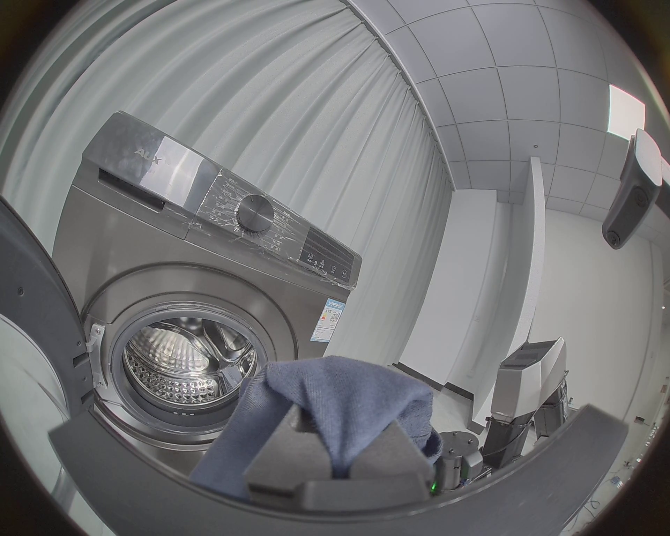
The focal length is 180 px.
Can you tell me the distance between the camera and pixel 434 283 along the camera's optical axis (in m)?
2.31

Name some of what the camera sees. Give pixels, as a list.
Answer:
- cloth (342, 398)

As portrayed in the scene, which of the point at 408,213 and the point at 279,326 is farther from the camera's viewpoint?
the point at 408,213

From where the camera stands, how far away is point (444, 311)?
6.961 ft

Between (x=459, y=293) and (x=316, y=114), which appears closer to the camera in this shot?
(x=316, y=114)

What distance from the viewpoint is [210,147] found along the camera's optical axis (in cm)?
54.6

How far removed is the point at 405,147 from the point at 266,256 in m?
1.75

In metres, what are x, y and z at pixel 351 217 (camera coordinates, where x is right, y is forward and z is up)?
(0.108, 1.111, 0.310)

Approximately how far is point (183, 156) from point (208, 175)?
0.05 metres

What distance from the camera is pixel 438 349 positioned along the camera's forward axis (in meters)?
2.01

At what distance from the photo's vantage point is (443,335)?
2035mm

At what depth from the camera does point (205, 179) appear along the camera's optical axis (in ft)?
0.69

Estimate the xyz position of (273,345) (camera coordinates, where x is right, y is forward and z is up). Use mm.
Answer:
(-131, 355, -166)

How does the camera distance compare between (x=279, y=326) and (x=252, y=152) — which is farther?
(x=252, y=152)

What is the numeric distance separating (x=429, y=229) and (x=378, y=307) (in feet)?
4.02

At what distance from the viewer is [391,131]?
4.107 ft

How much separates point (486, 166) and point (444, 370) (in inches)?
111.17

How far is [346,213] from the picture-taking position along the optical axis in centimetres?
107.8
